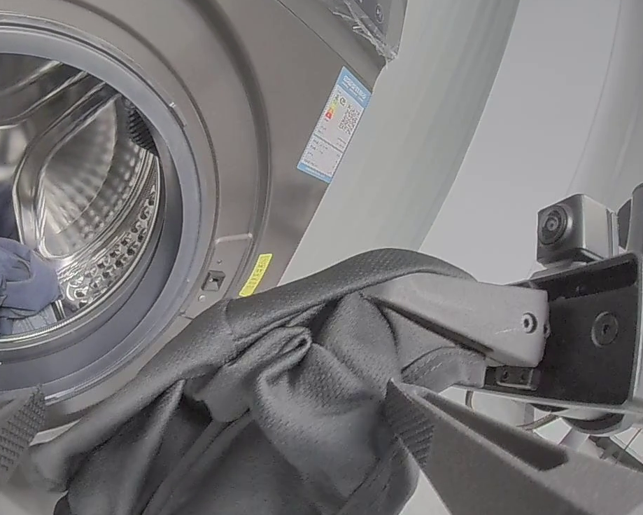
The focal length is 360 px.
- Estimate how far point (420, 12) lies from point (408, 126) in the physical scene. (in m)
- 0.51 meters
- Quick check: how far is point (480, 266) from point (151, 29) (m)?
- Best guess: 2.50 meters.
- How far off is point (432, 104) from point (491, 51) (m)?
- That's roughly 0.85 meters.
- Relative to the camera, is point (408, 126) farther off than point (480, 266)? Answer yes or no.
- no
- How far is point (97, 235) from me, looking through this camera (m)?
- Depth: 0.54 meters.
